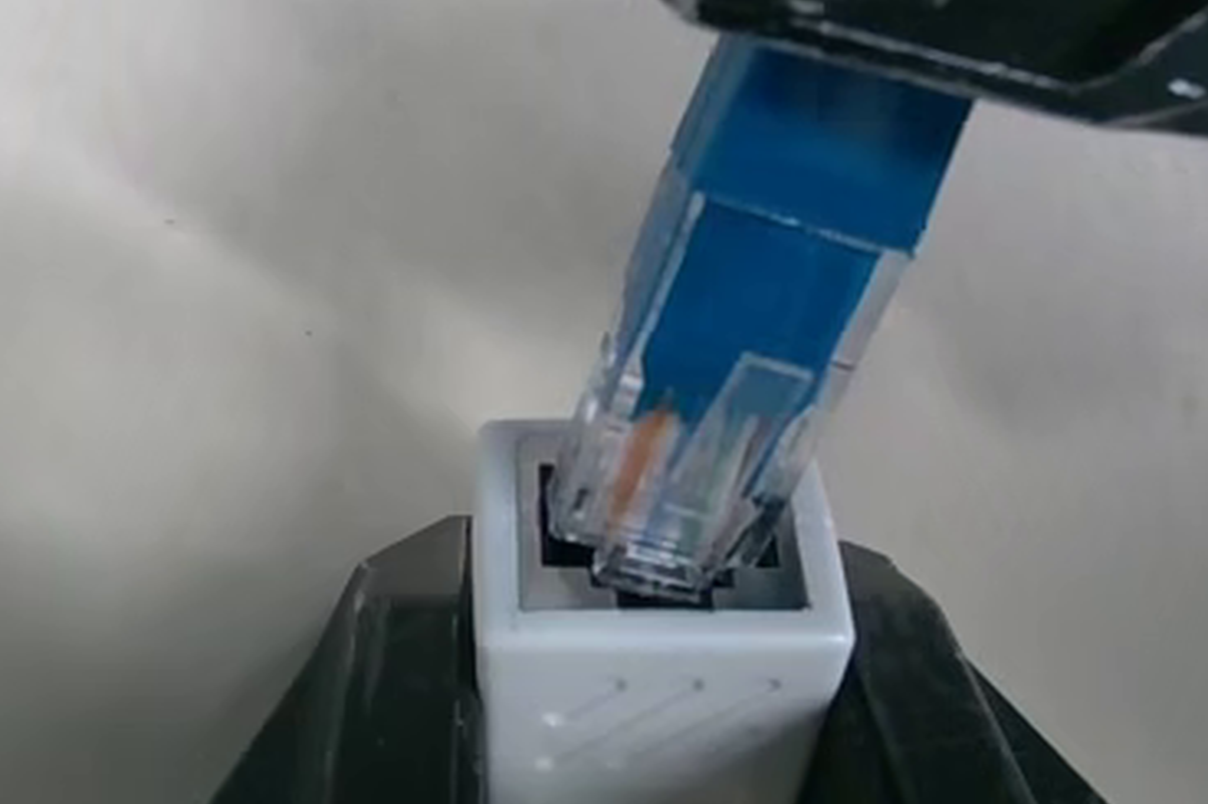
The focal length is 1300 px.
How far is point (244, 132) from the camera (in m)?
0.115
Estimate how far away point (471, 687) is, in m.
0.073
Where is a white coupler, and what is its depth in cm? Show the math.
Position in the image: (664, 743)
Edge pixels: (480, 679), (838, 679)
Span in pixels = 838 − 480 = 358 px
True span ≈ 2.0 cm
Depth = focal length × true span ÷ span in pixels = 1300 × 2.0 ÷ 358 = 7.3 cm
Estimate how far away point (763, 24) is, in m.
0.057
